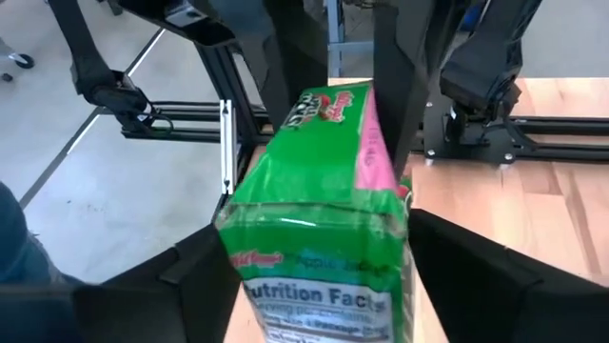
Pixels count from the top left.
Pointing the fingers straight at the box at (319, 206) calls for a shift of 0.7 cm left and 2.7 cm up.
